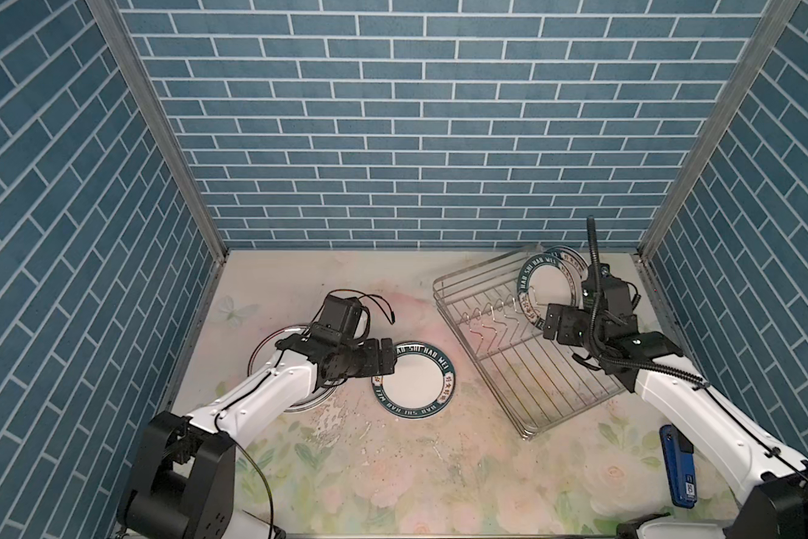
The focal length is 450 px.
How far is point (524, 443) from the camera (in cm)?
89.1
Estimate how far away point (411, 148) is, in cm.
102.6
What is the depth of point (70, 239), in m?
0.732
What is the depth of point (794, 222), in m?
0.783
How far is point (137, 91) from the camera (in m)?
0.890
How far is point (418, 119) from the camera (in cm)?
97.3
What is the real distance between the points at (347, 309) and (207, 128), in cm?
59.3
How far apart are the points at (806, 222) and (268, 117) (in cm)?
103.9
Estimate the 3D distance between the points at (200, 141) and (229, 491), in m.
0.827
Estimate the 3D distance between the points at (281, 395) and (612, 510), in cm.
65.1
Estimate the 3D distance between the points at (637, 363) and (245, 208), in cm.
98.8
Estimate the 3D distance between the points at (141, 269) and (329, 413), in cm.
48.5
